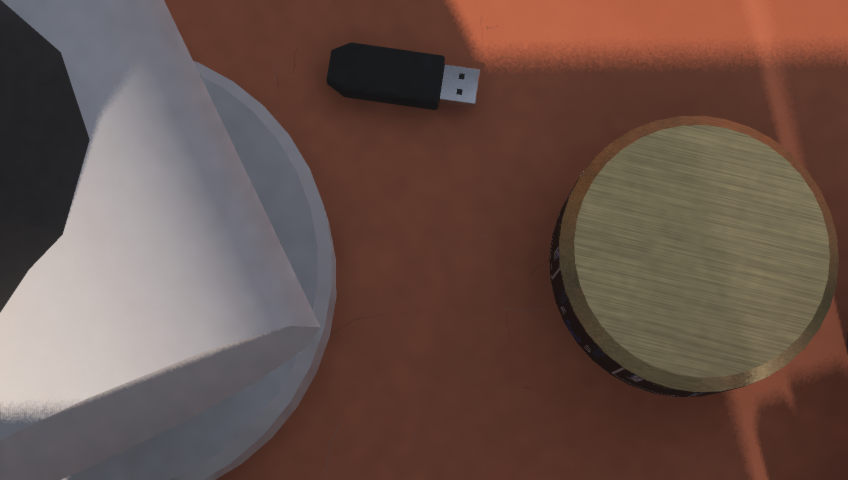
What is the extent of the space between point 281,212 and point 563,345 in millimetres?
102

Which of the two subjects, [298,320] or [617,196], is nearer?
[298,320]

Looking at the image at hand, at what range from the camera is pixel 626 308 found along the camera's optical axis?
38.9 centimetres

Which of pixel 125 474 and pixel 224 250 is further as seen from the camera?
pixel 125 474

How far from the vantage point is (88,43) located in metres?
0.256

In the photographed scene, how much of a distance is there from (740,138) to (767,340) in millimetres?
62

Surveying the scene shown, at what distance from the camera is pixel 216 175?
26.7 centimetres

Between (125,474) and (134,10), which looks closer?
(134,10)

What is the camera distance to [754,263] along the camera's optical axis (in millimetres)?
392

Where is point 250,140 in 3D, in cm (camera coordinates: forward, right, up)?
(39.7, -5.3, 3.0)

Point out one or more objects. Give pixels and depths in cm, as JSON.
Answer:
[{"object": "USB stick", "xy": [400, 77], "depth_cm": 42.7}]

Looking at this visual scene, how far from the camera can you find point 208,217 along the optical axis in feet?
0.850

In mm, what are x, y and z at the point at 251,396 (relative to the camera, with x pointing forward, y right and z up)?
(383, -50, -46)

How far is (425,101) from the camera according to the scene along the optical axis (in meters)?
0.426

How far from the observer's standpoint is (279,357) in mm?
302

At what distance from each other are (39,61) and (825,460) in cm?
28.6

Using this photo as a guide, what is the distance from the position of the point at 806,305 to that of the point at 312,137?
0.166m

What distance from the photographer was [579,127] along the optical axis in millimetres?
435
